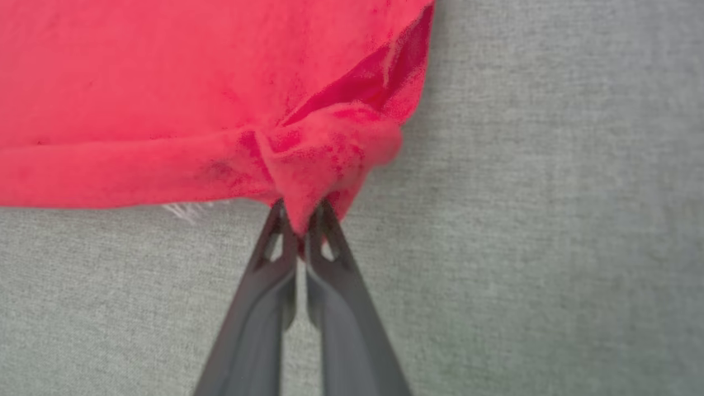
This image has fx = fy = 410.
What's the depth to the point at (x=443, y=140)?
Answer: 0.143 m
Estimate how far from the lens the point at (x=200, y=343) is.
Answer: 0.149 m
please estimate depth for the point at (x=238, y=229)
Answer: 0.152 m
